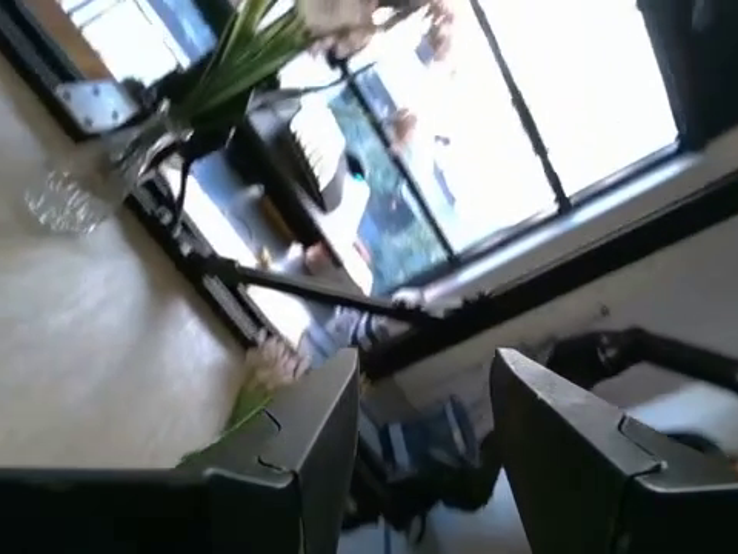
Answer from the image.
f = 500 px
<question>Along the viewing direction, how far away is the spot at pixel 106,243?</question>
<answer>48.2 centimetres</answer>
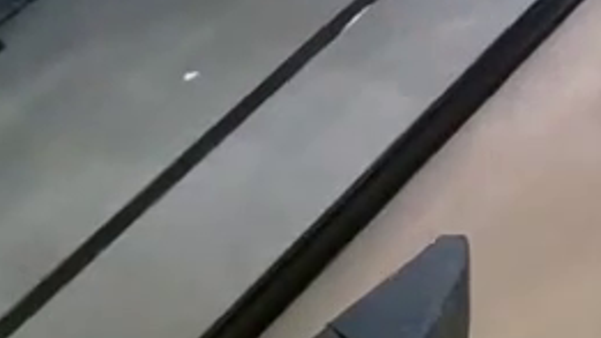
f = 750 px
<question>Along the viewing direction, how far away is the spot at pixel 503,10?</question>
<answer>184.6 centimetres</answer>
